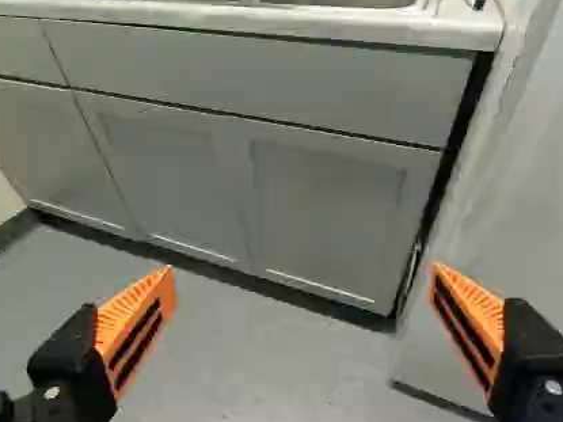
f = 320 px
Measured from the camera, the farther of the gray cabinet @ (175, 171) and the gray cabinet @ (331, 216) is the gray cabinet @ (175, 171).
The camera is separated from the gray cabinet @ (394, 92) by 539 mm.
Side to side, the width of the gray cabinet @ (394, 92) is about 150 mm.
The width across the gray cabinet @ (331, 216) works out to 421 mm.
